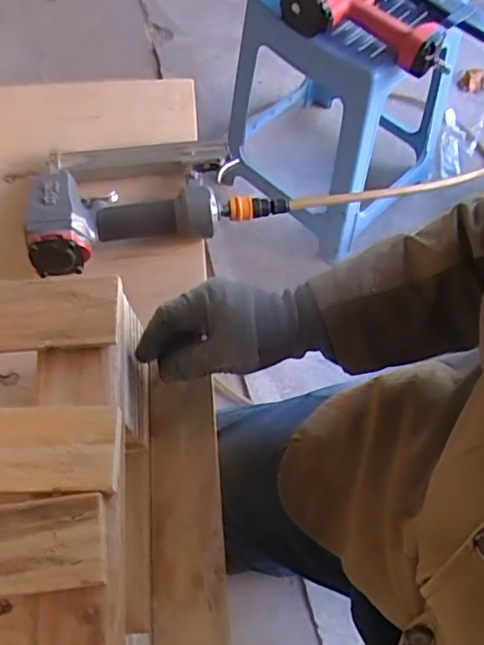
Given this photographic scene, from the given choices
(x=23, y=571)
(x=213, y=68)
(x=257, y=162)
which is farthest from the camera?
(x=213, y=68)

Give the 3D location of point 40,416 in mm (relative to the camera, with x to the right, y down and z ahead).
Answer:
(-147, 69, 428)

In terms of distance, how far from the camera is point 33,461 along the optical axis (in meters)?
0.41

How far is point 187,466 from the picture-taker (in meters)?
0.53

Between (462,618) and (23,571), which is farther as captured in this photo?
(23,571)

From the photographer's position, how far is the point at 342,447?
567mm

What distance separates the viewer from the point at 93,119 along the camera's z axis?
743mm

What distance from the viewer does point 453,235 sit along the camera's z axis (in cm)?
48.2

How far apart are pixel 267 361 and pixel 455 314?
159 millimetres

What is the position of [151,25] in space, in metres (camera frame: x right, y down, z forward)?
(-0.239, -0.787, 1.622)

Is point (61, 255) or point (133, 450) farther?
point (61, 255)

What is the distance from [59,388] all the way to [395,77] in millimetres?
874

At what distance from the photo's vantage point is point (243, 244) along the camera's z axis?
126.4 centimetres

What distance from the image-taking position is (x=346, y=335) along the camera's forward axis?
0.51 m

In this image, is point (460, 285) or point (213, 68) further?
point (213, 68)

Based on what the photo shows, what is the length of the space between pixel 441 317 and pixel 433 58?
70.8 centimetres

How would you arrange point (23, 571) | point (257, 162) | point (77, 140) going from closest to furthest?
point (23, 571) < point (77, 140) < point (257, 162)

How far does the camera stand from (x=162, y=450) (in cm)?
53.8

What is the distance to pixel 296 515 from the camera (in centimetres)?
57.8

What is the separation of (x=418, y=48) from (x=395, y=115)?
0.51 meters

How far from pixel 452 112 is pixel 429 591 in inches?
59.31

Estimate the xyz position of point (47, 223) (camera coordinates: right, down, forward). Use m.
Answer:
(-0.194, -0.098, 0.597)

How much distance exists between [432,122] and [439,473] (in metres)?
1.22
